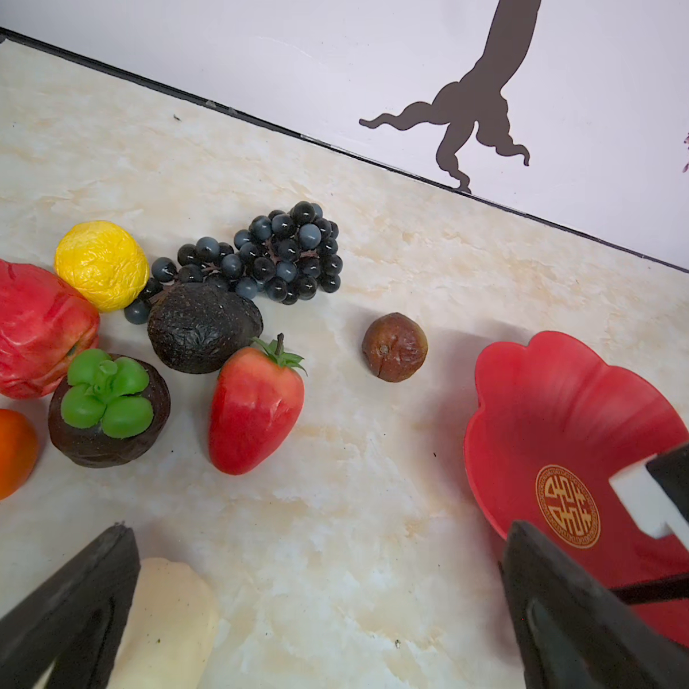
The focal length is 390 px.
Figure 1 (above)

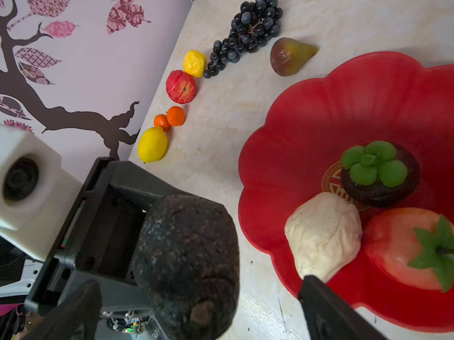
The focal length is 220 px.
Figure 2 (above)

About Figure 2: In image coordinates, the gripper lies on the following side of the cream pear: left.
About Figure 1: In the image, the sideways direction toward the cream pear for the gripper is left.
